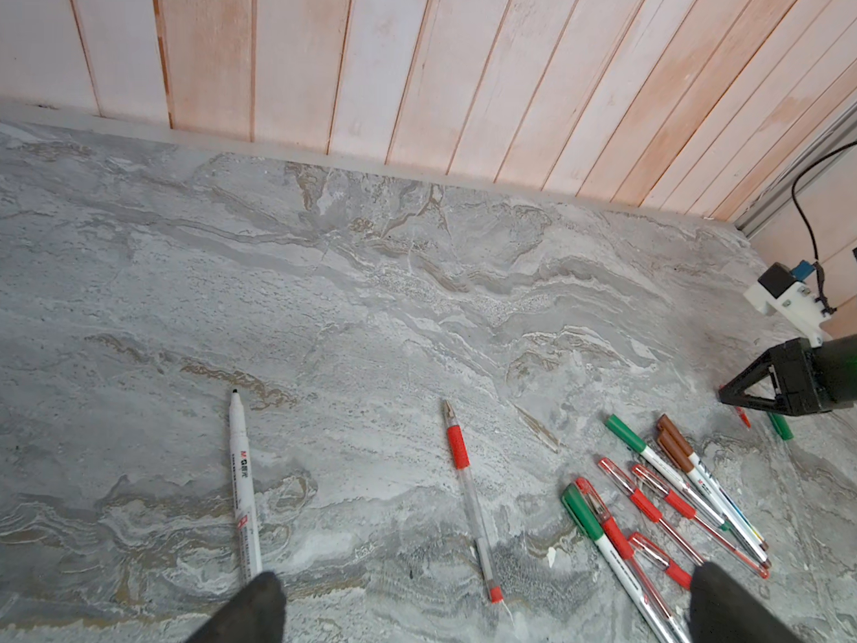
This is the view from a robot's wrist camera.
- Do we move right or left to line up with the uncapped white marker at pixel (243,491)?
= left
